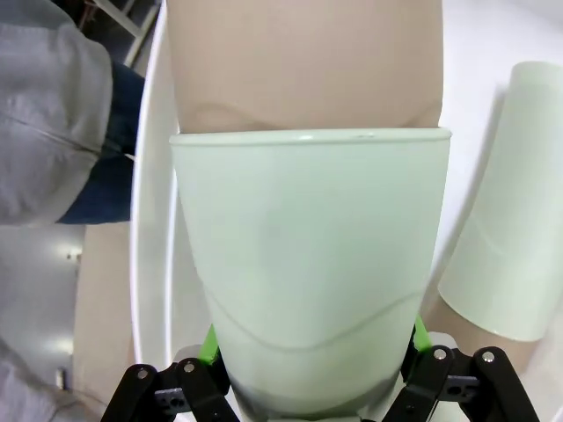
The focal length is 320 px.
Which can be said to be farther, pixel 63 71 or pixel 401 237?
pixel 63 71

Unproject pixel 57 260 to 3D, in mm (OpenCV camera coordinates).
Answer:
(-1388, 271, 1618)

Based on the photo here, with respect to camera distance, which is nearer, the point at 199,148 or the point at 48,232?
the point at 199,148

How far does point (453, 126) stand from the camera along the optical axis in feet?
1.02

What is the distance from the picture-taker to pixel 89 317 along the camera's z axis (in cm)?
151.6

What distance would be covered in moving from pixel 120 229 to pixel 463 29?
5.283ft

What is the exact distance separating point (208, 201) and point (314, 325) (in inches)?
1.37

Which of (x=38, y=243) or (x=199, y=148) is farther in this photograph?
(x=38, y=243)

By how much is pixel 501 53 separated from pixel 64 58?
0.61 m

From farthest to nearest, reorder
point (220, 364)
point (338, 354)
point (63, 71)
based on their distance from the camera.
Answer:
1. point (63, 71)
2. point (220, 364)
3. point (338, 354)

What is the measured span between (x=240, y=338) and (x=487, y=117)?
0.36 m

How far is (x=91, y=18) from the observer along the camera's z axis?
166.7 cm

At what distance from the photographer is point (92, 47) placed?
0.42m

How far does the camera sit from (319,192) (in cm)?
5.5

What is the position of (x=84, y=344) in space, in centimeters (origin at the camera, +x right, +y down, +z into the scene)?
(-116.9, 75.0, 152.2)

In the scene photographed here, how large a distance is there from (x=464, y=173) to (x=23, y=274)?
2546mm

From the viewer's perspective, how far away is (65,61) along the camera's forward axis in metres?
0.36

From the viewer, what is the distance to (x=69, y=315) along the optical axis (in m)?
1.56

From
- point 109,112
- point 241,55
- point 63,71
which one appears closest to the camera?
point 241,55

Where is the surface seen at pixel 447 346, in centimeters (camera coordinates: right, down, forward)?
(5.6, 4.4, 9.2)

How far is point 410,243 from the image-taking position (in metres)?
0.06

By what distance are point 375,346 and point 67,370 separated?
2271mm

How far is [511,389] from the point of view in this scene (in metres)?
0.07
